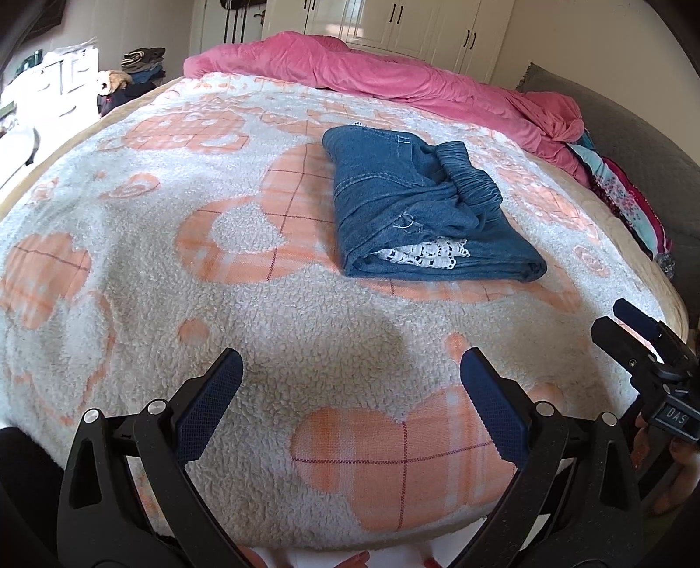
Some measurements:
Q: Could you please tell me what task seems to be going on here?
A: It looks like a denim garment is being folded on a bed.
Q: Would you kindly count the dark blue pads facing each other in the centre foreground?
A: There are two dark blue pads facing each other.
Q: Please tell me the depth of the spot at (446, 414) as seen from the camera. A rough figure will do.
A: 122 mm
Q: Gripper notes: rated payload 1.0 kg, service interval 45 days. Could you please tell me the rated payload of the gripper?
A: 1.0 kg
Q: What margin of depth does the spot at (411, 260) have over the spot at (207, 362)? A rough figure will do.
A: 63 mm
Q: Can you tell if the elastic waistband near (463, 170) is closer to the camera than the white fleece blanket near (131, 271)? Reply YES or NO.
A: NO
Q: Check the photo: how much farther is the spot at (150, 139) than the spot at (472, 371)? A rough figure will do.
A: 159 mm
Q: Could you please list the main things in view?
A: In view are a folded denim garment, a bed with a white and orange patterned fleece cover, a bright pink blanket, a grey headboard, white cabinets, a stack of clothes and black gripper parts.
